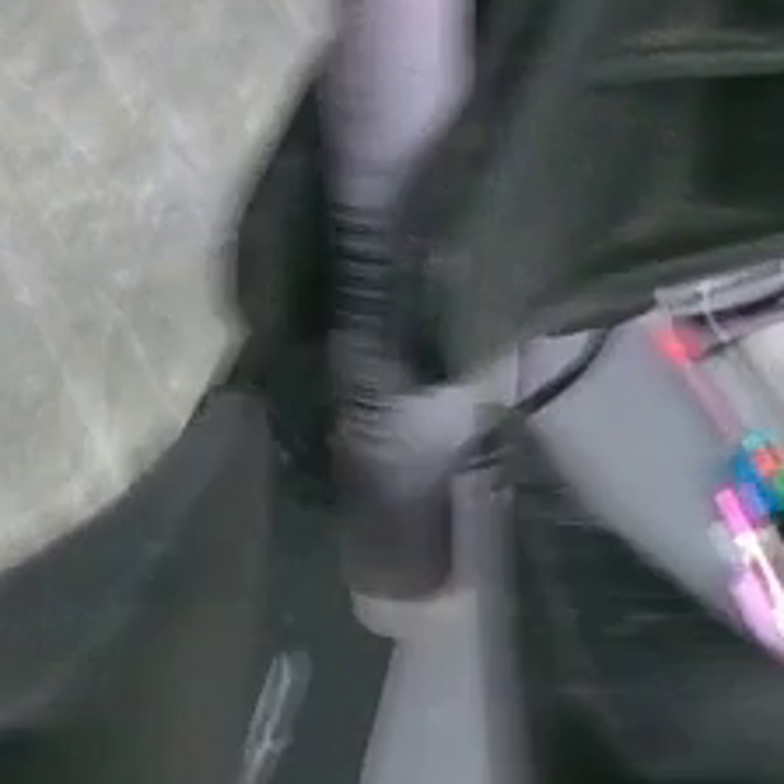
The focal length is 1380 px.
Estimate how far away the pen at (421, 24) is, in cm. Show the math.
Real size ~ 1.2 cm
Opposite edges: (337, 24), (470, 24)
Apparent size = 470 - 337 = 133 px
Depth = focal length * real size / apparent size = 1380 * 1.2 / 133 = 12.5 cm
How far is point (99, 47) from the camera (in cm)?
49.1
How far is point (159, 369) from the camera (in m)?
0.458
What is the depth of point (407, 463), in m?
0.131
